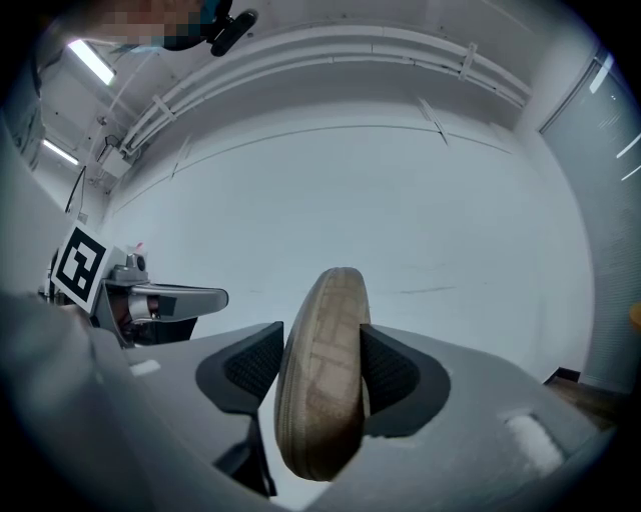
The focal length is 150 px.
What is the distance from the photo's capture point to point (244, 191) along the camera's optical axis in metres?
0.855

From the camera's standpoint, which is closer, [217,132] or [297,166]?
[297,166]

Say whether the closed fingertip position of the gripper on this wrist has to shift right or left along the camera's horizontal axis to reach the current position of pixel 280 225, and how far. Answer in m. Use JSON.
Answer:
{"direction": "left", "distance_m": 0.203}

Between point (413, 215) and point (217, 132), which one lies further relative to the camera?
point (217, 132)

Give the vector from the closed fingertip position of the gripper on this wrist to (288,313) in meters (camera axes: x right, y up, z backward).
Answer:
(-0.142, -0.227, -0.561)

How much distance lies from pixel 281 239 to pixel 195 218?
726 mm

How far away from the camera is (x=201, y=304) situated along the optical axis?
5.02 inches

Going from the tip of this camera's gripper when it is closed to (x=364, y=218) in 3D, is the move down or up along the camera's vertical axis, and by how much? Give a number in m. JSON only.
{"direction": "up", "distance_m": 0.223}

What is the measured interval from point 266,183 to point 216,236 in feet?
1.469

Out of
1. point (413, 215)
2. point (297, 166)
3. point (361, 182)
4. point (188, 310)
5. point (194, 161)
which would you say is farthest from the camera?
point (194, 161)

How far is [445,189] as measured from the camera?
2.194 feet

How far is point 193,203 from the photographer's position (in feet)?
3.013

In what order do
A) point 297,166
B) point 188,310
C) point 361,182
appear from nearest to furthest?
1. point 188,310
2. point 361,182
3. point 297,166

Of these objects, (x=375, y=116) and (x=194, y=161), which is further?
(x=194, y=161)

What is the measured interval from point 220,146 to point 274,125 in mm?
514

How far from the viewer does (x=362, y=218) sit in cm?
71.1

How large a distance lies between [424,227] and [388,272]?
0.295m

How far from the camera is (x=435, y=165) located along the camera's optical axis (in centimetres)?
70.6

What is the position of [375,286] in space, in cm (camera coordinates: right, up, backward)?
(23.8, -14.6, -63.8)

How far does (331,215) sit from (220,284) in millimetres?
713

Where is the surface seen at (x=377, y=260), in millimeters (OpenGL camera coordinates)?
(253, -32, -659)

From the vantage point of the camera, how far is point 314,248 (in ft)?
2.350

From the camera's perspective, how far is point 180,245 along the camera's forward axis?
86.0 cm

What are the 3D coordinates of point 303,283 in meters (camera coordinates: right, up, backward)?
(-0.079, -0.139, -0.689)

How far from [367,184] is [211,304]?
0.822 metres

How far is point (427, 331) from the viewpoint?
55.2 centimetres

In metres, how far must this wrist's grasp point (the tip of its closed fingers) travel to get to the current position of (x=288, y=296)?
0.615
